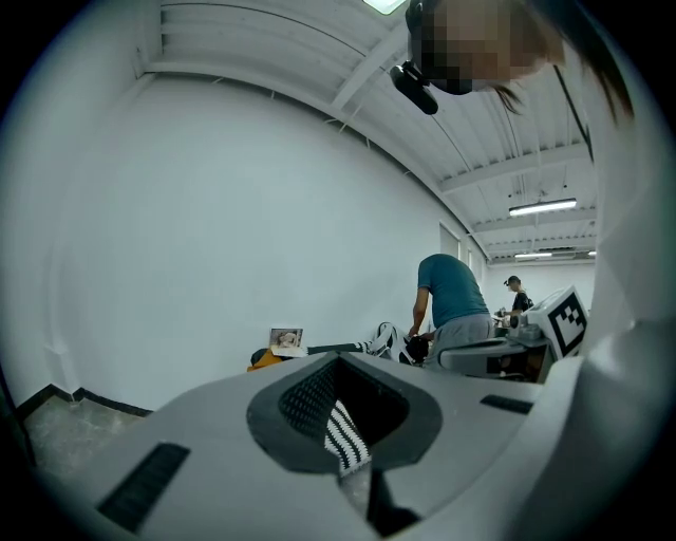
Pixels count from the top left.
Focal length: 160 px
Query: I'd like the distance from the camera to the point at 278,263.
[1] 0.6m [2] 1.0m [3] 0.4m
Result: [2] 1.0m
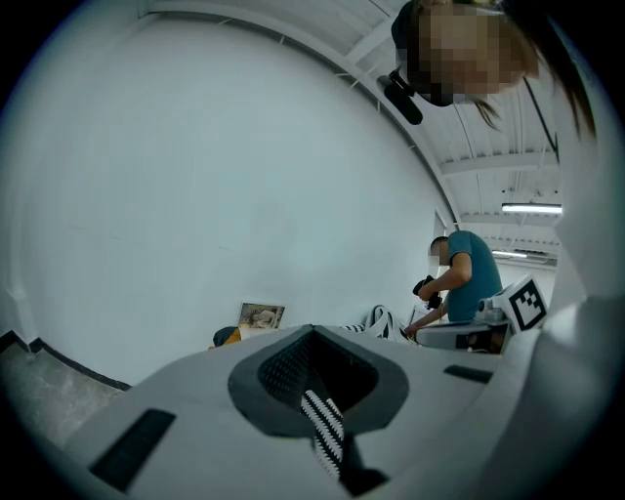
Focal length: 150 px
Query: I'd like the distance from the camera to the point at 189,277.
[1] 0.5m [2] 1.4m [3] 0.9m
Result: [1] 0.5m
